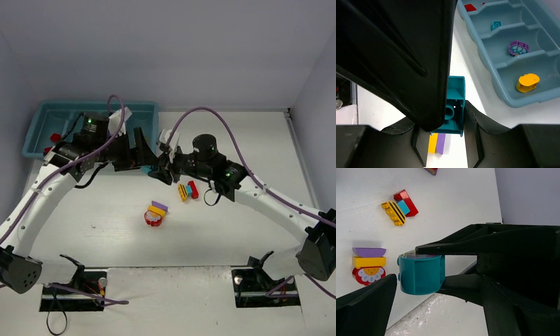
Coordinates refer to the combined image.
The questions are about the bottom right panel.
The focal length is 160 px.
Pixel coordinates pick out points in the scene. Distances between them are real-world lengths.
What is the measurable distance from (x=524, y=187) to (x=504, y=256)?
62.5cm

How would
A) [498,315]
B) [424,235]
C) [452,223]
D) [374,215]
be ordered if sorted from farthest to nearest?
[452,223]
[424,235]
[374,215]
[498,315]

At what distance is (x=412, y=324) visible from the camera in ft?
1.51

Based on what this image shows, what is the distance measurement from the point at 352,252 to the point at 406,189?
0.20 m

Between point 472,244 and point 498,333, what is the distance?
0.240ft

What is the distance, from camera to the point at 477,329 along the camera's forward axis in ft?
2.26

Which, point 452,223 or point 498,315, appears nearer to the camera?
point 498,315

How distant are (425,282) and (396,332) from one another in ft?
1.21

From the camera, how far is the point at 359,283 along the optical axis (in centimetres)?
32.8

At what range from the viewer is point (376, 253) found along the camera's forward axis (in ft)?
1.14

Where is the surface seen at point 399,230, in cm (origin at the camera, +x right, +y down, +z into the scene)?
(-12.4, -5.5, 41.1)

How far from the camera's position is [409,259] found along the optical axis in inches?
5.23

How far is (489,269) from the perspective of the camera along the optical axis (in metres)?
0.18

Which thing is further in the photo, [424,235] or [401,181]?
[424,235]

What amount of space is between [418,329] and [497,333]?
43.4 centimetres

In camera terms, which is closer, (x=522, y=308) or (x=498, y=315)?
(x=522, y=308)

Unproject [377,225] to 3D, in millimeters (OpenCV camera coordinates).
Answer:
(-163, -62, 374)

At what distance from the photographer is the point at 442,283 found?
15.9 cm

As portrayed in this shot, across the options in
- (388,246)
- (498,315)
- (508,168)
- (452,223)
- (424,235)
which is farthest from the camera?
(508,168)

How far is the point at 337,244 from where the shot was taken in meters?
0.32

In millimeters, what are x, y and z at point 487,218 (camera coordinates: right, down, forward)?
(158, -137, 665)

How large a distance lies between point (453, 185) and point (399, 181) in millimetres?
188

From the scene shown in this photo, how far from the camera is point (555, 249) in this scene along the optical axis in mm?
111
